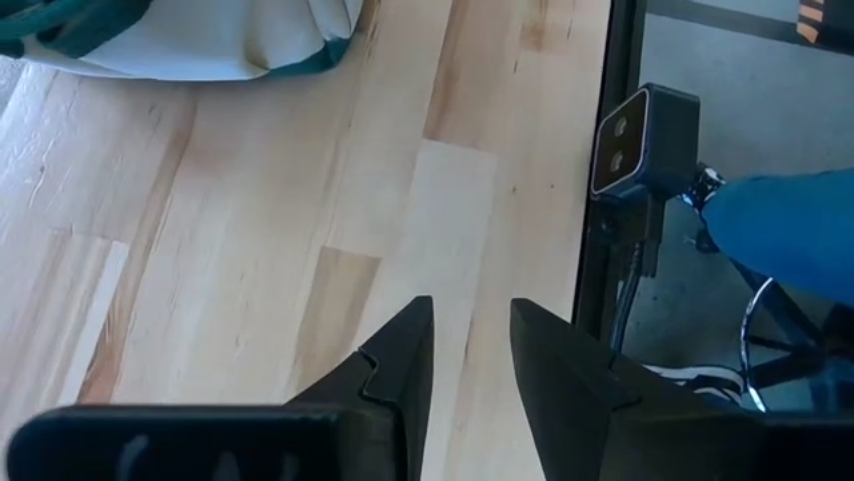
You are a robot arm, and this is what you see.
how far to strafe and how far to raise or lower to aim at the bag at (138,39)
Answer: 13.7cm left, 7.6cm up
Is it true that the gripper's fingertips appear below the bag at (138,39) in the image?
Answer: Yes
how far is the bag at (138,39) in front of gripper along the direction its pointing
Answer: About 10.7cm
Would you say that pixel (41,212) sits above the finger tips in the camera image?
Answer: Yes
